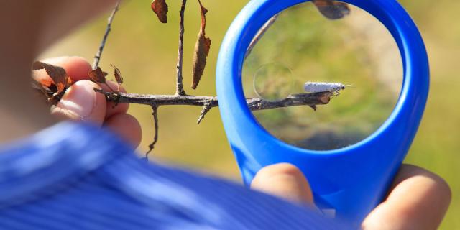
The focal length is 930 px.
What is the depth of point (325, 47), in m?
0.337
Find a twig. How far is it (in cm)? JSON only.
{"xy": [213, 99], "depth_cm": 33.9}
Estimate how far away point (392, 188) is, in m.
0.317
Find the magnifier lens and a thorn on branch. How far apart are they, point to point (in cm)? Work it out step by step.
Magnifier lens: pixel (273, 82), depth ≈ 32.8 cm
Thorn on branch: pixel (156, 131), depth ≈ 35.2 cm
Offset across the image ≈ 4.6 cm
Depth offset = 35.2 - 32.8 = 2.4 cm
Straight-line distance = √(offset across the image² + depth offset²) = √(4.6² + 2.4²) = 5.2 cm
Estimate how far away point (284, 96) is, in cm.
32.8
